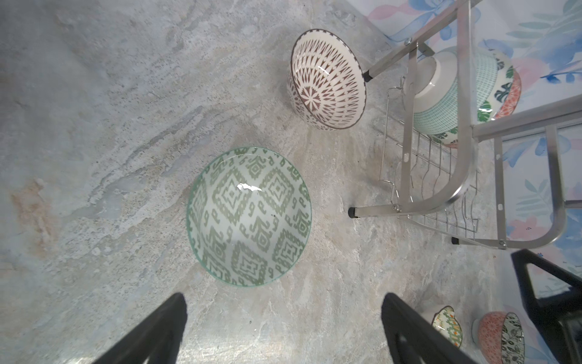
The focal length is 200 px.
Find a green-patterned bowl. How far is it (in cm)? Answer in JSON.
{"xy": [249, 203], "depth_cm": 23.5}
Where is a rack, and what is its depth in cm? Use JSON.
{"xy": [437, 207], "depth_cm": 20.7}
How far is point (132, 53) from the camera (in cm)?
20.2
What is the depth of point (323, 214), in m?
0.293
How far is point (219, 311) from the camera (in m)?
0.217
